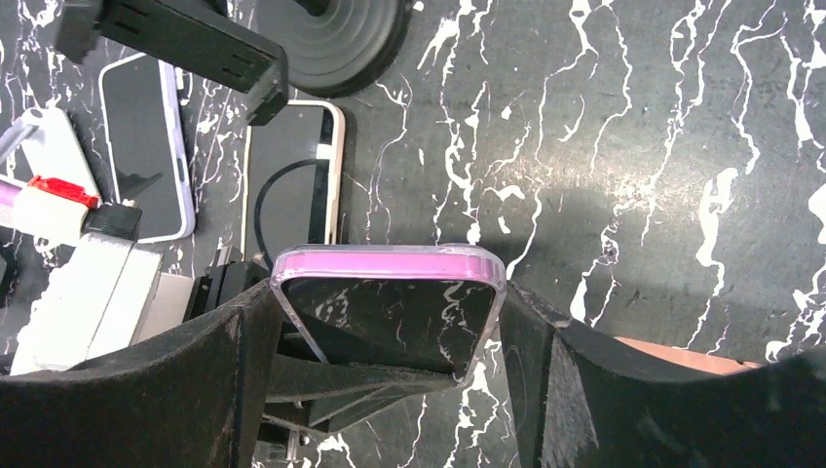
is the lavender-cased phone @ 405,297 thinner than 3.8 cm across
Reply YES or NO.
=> NO
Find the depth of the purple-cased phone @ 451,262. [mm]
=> It's 123 mm away.
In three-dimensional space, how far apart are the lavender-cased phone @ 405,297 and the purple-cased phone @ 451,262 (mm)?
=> About 18 mm apart.
